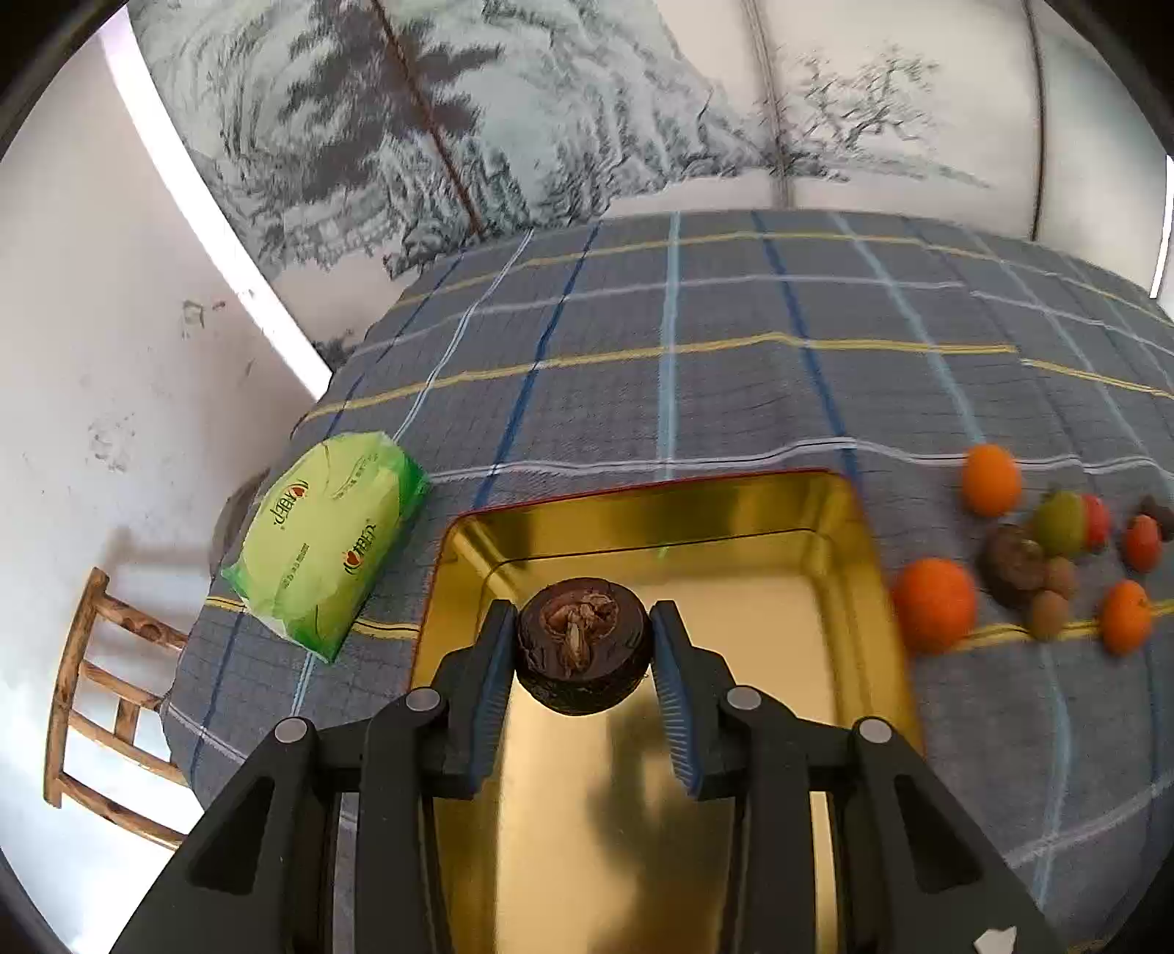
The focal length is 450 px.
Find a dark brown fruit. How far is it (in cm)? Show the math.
Location: (585, 634)
Edges: (517, 646), (651, 646)
Span in the image = 651 - 517 = 134 px
Actual span ≈ 3.2 cm
Distance from the camera = focal length · actual span / span in the image = 450 · 3.2 / 134 = 10.7 cm
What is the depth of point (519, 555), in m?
0.220
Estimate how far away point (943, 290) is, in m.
0.286
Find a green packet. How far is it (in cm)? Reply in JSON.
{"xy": [323, 528], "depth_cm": 22.1}
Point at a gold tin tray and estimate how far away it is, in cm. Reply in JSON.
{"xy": [580, 849], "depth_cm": 14.1}
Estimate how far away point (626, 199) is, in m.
0.585
